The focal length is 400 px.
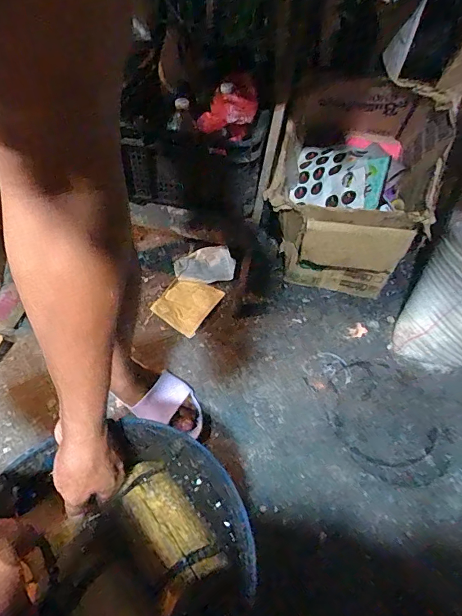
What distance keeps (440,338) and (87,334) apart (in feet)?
2.836

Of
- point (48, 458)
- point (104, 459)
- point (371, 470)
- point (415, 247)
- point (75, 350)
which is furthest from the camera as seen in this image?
point (415, 247)

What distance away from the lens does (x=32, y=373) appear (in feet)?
2.811

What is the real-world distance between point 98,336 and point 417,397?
0.781 metres

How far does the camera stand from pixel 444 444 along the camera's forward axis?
825 mm

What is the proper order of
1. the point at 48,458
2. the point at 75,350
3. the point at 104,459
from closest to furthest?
the point at 75,350 → the point at 104,459 → the point at 48,458

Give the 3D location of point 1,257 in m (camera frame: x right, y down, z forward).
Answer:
(-0.576, -0.128, 1.000)

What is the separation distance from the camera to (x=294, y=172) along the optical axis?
95.9 centimetres

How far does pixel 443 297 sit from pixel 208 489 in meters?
0.742

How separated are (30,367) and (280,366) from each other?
55.2 centimetres

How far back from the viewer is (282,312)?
101.2 cm

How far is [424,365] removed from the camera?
935mm

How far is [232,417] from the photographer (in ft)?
2.704

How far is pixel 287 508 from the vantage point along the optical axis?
0.724 metres

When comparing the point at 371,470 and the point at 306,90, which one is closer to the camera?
the point at 371,470

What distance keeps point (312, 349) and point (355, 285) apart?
23.3 centimetres

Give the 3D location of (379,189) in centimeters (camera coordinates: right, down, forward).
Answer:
(31.5, -25.2, 84.4)

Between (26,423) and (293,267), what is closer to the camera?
(26,423)

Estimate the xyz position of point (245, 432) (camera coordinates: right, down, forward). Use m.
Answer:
(0.029, 0.252, 0.805)

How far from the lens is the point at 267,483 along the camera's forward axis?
2.459 ft

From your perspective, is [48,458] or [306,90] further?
[306,90]

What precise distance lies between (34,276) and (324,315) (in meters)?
0.800

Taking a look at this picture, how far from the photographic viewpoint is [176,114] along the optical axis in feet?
2.845
